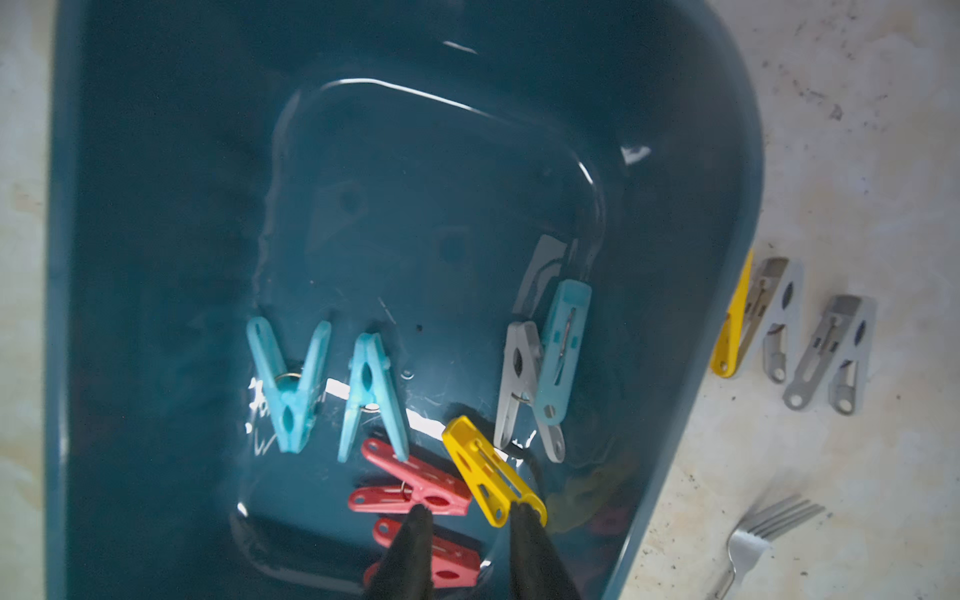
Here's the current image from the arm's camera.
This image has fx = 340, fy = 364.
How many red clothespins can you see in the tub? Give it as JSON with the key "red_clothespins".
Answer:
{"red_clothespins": 2}
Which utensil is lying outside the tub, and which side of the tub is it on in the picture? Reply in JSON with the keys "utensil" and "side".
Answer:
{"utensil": "fork", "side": "right"}
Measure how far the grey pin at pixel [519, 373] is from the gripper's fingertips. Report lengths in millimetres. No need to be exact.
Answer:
61mm
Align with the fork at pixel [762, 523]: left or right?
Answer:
Right
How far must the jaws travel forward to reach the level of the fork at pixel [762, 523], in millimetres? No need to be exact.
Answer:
55mm
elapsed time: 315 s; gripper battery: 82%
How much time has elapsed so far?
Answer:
315 seconds have elapsed.
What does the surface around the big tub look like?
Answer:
It is a pale, off-white surface with faint beige patches and some dark specks.
